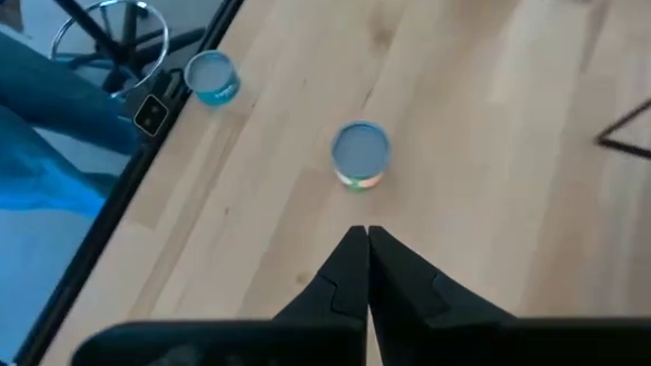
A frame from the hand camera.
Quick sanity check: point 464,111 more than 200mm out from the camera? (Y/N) Y.
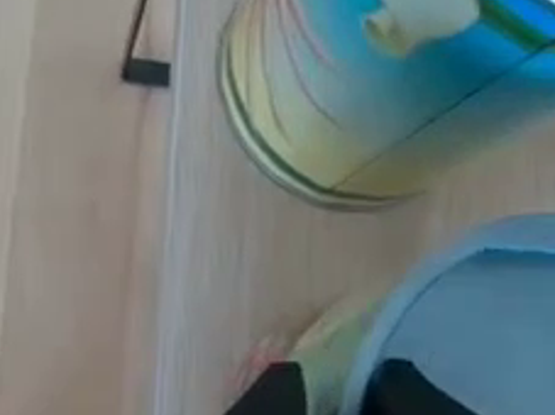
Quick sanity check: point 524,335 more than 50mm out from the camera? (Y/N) Y.
